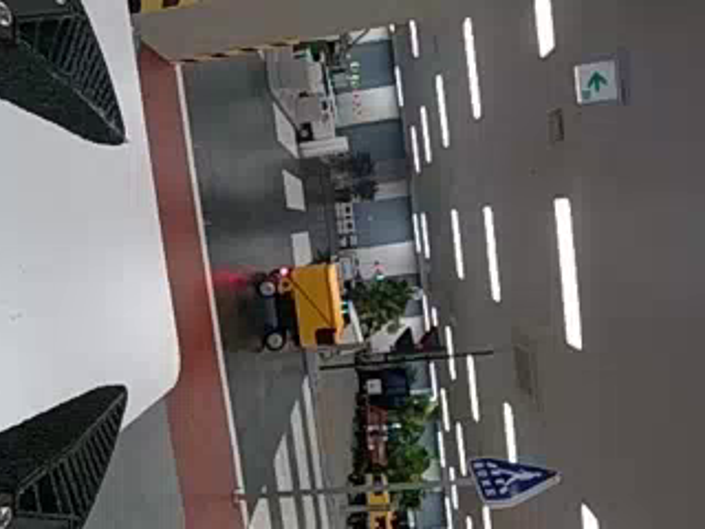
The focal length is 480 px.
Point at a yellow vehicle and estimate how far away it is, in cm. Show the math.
Location: (300, 289)
Edges: (297, 267), (307, 348)
Span in pixels = sqrt((307 - 297)^2 + (348 - 267)^2) = 82 px
True span: about 75.2 cm
Depth = focal length * true span / span in pixels = 480 * 75.2 / 82 = 440.2 cm
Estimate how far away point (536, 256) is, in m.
4.794
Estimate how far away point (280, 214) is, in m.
6.336
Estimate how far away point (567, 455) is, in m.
4.535
